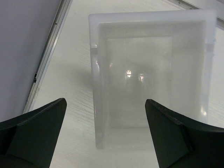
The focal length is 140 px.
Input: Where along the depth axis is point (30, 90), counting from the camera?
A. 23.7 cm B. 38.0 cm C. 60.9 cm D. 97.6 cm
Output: A.
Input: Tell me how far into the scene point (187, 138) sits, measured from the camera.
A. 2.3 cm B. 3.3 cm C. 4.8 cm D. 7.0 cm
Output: D.
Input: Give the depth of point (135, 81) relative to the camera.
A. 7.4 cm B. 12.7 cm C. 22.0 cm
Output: C.
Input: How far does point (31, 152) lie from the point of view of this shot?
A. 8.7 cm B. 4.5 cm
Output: A.
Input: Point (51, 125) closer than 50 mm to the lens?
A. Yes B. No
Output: B.
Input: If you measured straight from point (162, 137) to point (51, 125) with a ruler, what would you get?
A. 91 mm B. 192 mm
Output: A.
